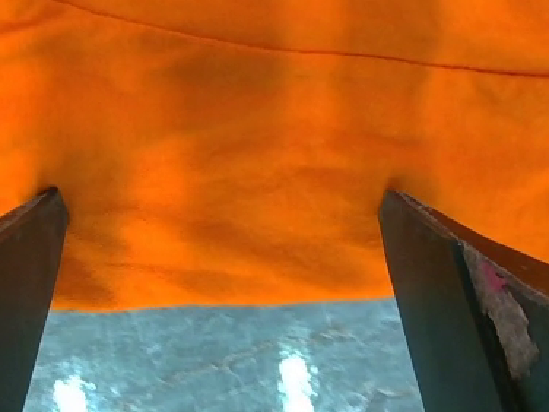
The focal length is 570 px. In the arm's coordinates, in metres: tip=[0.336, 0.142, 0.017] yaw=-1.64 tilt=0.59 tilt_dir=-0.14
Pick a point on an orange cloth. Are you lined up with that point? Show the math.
Orange cloth: pixel (222, 8)
Going straight down, the gripper lands at: (220, 206)
Error right in the picture ≈ 0.000 m
Error up in the picture ≈ 0.051 m
Picture right, in the arm's axes = (cos(yaw), sin(yaw)) = (cos(-1.64), sin(-1.64)) = (-0.069, -0.998)
Picture up, in the arm's axes = (-sin(yaw), cos(yaw)) = (0.998, -0.069)
Move = error right × picture right + error up × picture up = 0.000 × (-0.069, -0.998) + 0.051 × (0.998, -0.069) = (0.051, -0.004) m
New position = tip + move = (0.336, 0.142) + (0.051, -0.004) = (0.387, 0.138) m
Distance to move = √(0.051² + (-0.004)²) = 0.051 m
Lined up (within 0.02 m)? 0.051 ≥ 0.02, so no
